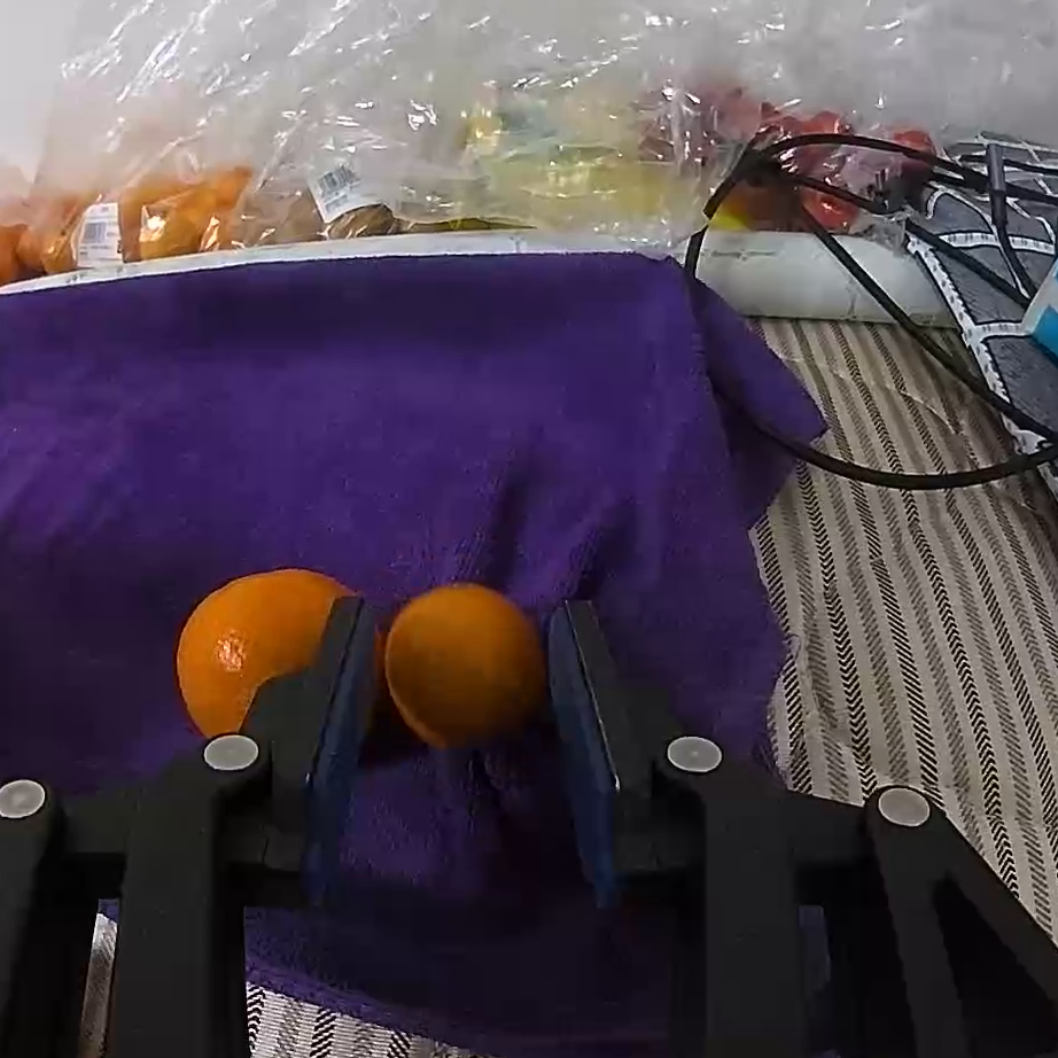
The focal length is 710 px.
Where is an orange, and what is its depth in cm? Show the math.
Pixel: (463, 655)
Opposite edges: (444, 586), (483, 741)
Span in pixels = sqrt((483 - 444)^2 + (741 - 586)^2) = 160 px
True span: about 3.1 cm
Depth = focal length * true span / span in pixels = 710 * 3.1 / 160 = 13.8 cm
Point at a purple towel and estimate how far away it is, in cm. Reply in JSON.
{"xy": [514, 422], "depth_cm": 21.3}
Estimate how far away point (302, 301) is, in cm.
25.3
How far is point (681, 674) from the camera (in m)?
0.111
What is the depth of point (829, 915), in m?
0.060
